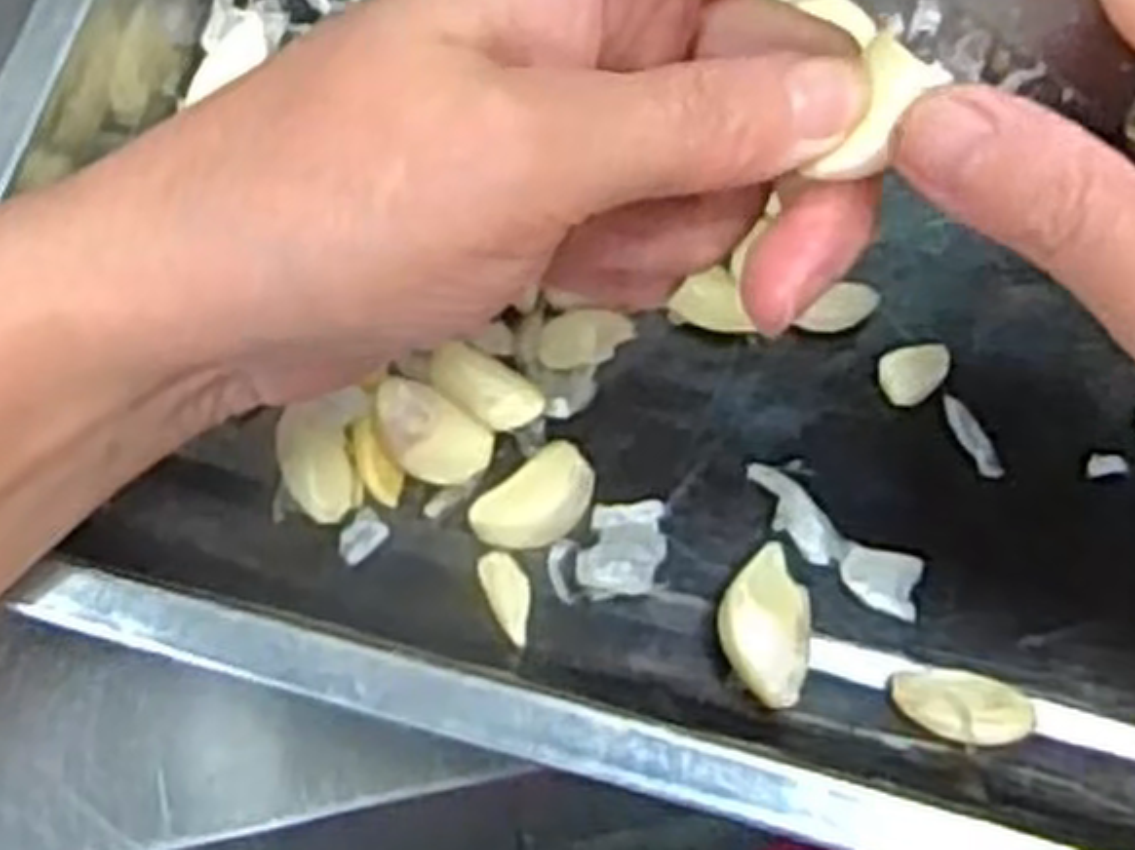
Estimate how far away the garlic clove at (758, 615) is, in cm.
31.1
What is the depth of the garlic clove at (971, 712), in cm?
30.8
